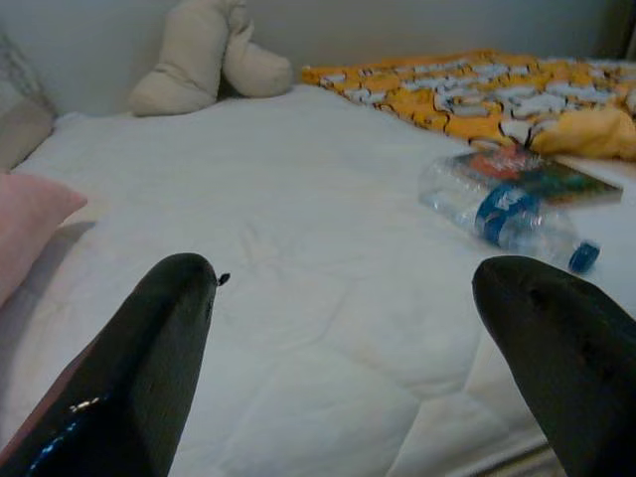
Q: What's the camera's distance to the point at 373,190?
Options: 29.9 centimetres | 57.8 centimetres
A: 57.8 centimetres
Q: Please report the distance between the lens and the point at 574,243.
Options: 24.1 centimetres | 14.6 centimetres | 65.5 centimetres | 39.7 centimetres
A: 39.7 centimetres
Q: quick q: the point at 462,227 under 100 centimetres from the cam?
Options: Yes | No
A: Yes
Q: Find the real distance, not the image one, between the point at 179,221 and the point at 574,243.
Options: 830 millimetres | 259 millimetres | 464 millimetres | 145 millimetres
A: 464 millimetres
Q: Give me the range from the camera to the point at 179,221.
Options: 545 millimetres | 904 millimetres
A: 545 millimetres
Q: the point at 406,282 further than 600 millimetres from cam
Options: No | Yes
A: No
